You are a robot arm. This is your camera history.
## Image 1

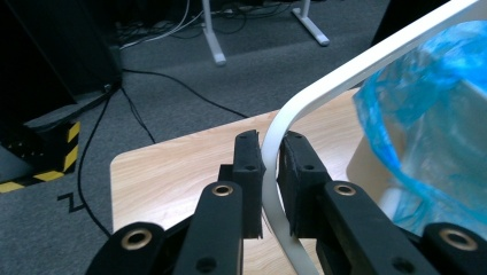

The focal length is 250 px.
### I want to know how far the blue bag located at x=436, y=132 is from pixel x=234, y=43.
5.6 feet

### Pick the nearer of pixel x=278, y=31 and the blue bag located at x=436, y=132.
the blue bag located at x=436, y=132

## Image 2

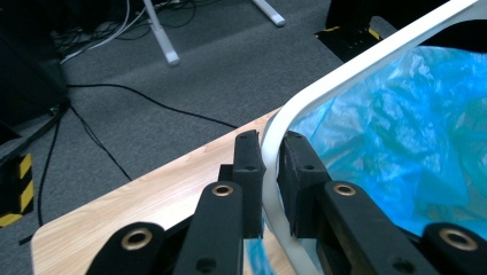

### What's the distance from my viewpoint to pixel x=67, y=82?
4.8 feet

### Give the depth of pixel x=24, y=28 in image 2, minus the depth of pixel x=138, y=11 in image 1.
-1.9 feet

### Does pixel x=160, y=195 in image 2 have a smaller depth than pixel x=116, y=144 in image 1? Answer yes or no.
yes

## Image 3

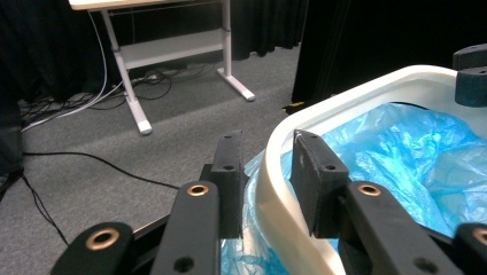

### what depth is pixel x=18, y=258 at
3.2 feet

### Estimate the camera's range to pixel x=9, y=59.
4.7 feet

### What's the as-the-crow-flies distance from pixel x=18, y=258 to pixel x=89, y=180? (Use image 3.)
1.3 feet

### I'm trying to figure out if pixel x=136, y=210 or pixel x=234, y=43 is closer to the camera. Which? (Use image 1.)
pixel x=136, y=210

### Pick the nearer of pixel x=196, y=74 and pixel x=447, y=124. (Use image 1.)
pixel x=447, y=124

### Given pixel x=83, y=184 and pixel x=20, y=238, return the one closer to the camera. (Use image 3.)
pixel x=20, y=238

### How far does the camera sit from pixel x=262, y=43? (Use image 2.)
5.2 feet

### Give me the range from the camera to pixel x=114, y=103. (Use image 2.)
4.5 feet

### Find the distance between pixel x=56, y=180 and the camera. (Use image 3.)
4.0 feet

